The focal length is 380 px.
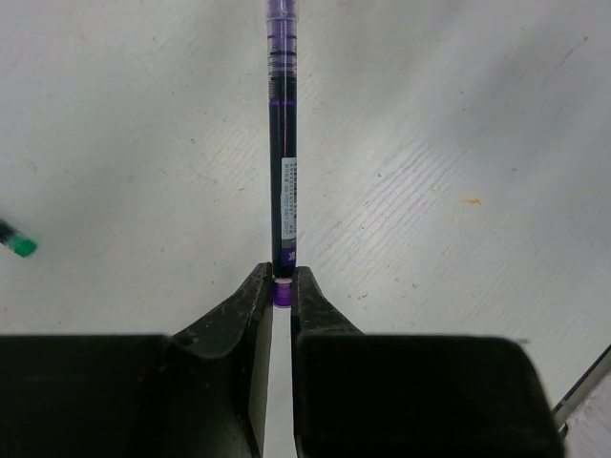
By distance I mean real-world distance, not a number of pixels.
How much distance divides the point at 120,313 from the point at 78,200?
0.226 ft

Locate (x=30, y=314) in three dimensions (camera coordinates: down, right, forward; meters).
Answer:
(0.047, -0.155, 0.213)

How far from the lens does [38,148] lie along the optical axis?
20.5 cm

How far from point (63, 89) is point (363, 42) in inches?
6.69

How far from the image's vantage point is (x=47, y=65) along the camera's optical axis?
20.1 cm

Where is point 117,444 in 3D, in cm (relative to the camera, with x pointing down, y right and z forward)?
(1.8, -1.6, 3.2)

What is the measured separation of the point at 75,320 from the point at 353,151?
19.0 cm

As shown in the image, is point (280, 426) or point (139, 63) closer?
point (139, 63)

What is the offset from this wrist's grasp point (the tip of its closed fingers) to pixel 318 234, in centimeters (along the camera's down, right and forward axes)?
(-1.6, 1.7, 7.5)

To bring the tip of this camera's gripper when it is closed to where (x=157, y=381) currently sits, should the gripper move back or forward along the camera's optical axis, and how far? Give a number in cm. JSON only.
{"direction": "back", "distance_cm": 11.0}

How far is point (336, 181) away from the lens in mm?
223

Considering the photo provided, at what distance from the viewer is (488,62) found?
0.224m

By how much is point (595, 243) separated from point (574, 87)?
0.332 ft

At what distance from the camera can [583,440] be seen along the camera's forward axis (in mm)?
255

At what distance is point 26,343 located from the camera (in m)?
0.034

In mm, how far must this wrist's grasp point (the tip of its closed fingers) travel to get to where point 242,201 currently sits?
82

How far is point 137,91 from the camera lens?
207mm

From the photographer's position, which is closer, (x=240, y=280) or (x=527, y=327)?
(x=240, y=280)

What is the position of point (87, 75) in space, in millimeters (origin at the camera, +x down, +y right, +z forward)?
(-86, -116, 204)

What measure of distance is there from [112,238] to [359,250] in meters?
0.145

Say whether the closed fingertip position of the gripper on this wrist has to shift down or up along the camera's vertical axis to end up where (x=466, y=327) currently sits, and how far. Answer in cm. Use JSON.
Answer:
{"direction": "down", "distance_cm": 4.5}

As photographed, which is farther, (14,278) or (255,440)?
(14,278)

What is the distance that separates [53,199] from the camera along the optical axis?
20.9 centimetres

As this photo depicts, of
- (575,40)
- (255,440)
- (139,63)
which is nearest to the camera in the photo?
(255,440)

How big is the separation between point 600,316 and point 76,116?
34.9 cm

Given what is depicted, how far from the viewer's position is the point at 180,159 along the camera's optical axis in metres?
0.213

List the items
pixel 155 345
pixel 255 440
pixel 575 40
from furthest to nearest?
1. pixel 575 40
2. pixel 255 440
3. pixel 155 345
